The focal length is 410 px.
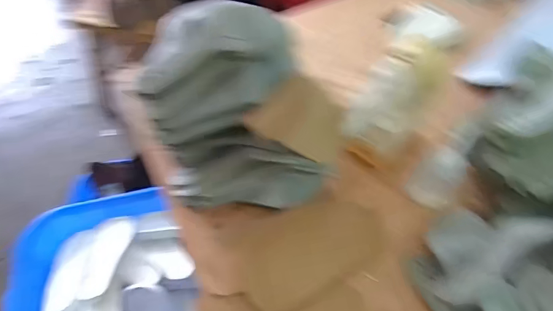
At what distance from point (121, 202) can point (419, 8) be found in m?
0.939

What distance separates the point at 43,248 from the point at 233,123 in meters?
0.748

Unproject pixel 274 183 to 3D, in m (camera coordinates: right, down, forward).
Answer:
(-0.005, 0.042, 0.631)

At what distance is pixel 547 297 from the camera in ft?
1.688

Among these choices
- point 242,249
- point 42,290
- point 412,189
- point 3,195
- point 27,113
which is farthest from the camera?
point 27,113

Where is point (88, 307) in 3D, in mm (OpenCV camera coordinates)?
(-464, 373, 979)

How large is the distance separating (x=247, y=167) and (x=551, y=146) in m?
0.430

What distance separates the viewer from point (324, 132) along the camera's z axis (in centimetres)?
63.3

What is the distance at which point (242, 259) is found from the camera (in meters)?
0.615

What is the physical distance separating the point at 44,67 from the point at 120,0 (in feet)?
2.736

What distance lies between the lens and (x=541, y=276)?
0.531m

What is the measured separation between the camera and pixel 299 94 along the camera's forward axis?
0.631 m

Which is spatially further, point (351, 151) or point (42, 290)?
point (42, 290)

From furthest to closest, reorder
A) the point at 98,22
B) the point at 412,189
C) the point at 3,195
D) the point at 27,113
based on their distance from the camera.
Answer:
the point at 27,113 → the point at 3,195 → the point at 98,22 → the point at 412,189

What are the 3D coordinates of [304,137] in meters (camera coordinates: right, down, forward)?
(0.040, -0.028, 0.636)

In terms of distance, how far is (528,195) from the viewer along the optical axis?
63.3 centimetres

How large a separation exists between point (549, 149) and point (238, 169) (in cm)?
44.2

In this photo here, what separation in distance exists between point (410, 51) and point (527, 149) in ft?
0.704

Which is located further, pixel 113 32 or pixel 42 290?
pixel 113 32

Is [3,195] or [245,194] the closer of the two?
[245,194]

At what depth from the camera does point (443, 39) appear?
0.945 m

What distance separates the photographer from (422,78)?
64.1 centimetres

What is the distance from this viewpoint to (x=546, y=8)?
35.65 inches
